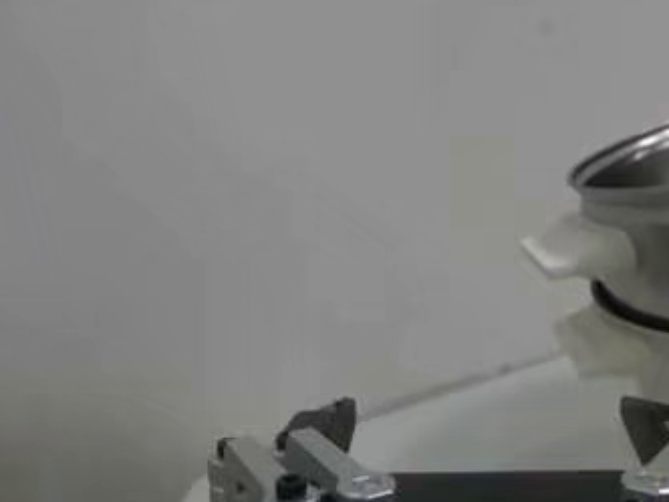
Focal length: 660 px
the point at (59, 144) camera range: 67 cm
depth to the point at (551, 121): 62 cm
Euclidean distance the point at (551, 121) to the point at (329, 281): 27 cm
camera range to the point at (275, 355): 70 cm
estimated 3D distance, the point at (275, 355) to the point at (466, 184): 26 cm
